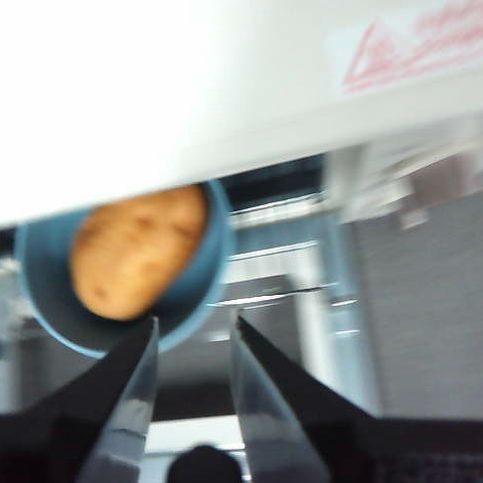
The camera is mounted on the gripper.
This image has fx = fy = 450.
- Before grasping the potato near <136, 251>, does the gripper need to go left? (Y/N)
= Y
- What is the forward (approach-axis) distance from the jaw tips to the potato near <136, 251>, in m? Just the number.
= 0.104
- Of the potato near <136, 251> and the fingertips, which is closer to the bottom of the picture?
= the fingertips
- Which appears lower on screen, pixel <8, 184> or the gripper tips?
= the gripper tips
